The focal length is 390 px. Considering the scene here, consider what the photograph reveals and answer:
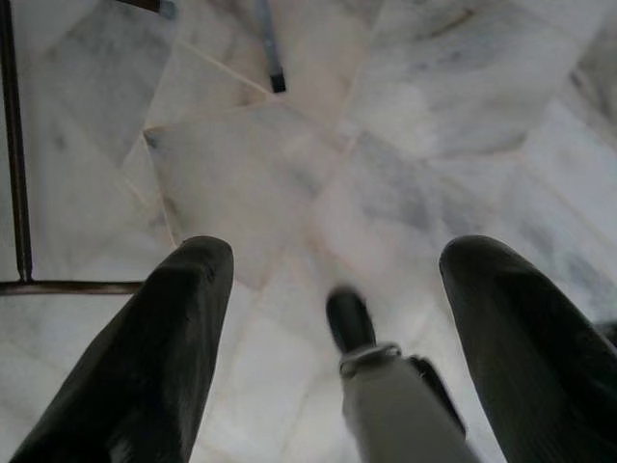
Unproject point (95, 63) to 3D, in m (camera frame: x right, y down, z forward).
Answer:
(-0.373, -0.289, 0.672)

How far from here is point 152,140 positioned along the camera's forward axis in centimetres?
67.1

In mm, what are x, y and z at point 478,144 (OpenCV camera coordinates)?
(279, -149, 668)

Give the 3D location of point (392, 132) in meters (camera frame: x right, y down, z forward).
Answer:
(0.134, -0.168, 0.667)

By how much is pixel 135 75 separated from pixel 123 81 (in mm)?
22

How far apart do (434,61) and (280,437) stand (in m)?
0.69

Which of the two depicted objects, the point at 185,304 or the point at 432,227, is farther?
the point at 432,227

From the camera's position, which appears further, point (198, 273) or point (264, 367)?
point (264, 367)

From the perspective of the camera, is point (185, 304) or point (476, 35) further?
point (476, 35)

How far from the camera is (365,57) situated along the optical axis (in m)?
0.66

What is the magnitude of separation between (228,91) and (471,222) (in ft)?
1.54

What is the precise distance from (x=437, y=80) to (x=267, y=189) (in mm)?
341

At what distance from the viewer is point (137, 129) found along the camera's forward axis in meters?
0.67

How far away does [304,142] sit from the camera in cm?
66.7

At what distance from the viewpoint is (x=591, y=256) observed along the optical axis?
0.67m

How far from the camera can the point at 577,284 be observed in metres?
0.68

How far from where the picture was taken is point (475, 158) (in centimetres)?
66.8

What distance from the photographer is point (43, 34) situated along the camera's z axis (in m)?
0.68

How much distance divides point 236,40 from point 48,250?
0.48m

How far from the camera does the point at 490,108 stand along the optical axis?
667 mm

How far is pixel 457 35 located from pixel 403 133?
0.19 m
